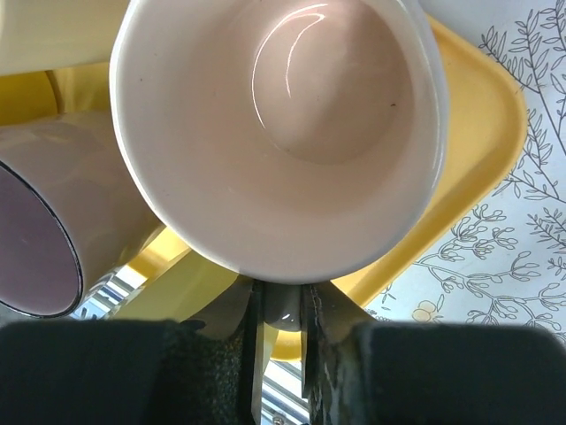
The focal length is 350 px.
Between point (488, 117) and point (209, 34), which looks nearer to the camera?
point (209, 34)

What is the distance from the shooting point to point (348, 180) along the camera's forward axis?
130mm

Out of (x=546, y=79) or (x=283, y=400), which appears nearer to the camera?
(x=546, y=79)

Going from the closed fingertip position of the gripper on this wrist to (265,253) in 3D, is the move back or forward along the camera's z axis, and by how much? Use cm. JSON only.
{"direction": "back", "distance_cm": 3.7}

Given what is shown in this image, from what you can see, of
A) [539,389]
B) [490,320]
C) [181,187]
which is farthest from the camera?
[490,320]

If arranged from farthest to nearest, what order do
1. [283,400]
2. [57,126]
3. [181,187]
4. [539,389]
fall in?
[283,400]
[57,126]
[181,187]
[539,389]

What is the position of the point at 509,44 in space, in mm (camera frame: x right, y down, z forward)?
(89, -68, 135)

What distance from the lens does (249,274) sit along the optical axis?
0.108 metres

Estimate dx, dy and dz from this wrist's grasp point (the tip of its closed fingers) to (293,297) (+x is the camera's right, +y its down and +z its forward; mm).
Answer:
(3, 11, -24)

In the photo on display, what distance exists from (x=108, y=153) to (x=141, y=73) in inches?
3.20

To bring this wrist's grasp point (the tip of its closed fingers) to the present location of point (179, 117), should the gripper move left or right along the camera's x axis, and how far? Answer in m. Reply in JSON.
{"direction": "left", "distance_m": 0.035}

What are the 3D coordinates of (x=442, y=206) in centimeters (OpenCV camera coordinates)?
(7.7, -0.5, 16.9)

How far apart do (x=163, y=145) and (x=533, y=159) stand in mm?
155

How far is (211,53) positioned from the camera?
0.120 m

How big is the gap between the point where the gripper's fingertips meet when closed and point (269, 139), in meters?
0.052

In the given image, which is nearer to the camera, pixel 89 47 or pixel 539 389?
pixel 539 389

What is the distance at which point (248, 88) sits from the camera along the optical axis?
144mm

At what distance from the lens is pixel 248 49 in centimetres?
13.5

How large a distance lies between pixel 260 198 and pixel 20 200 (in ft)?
0.487

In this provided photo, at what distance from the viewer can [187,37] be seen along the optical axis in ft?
0.350

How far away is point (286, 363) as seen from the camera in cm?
26.6

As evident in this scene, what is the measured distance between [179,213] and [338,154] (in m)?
0.072

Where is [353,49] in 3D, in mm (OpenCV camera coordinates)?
(28, -69, 141)

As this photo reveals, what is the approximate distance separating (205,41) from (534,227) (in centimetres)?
16.7

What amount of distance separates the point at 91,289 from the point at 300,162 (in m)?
0.108

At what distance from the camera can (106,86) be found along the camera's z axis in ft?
0.644

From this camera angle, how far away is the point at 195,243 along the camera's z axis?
10.6 centimetres
